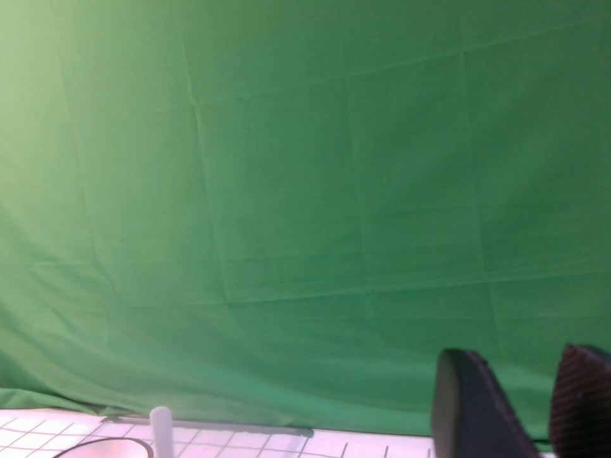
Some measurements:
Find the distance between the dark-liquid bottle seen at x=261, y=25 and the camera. no dark-liquid bottle visible
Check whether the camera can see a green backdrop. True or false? true
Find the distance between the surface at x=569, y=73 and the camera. ~60.1 cm
